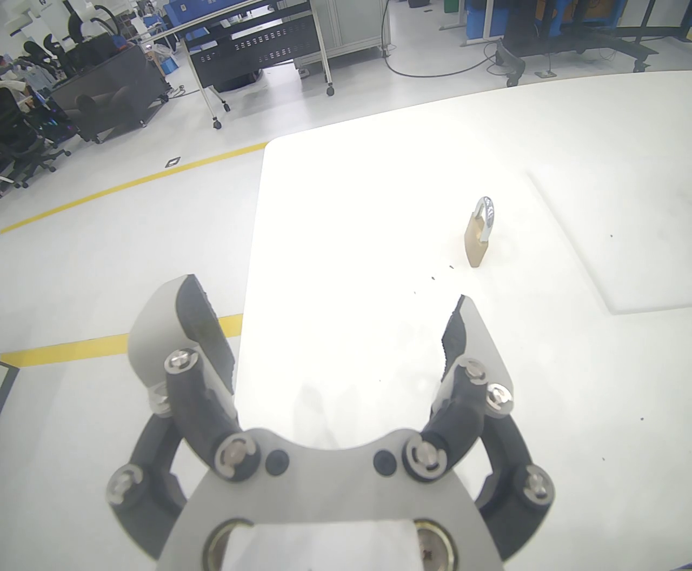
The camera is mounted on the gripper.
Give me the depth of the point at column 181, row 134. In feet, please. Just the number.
7.9

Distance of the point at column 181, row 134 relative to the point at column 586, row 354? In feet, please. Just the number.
10.4

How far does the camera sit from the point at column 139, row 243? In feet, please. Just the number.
5.1

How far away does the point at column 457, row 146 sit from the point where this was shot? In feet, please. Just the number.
1.2

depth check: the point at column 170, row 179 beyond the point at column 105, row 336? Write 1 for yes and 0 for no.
1

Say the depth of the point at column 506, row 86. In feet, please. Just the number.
5.8

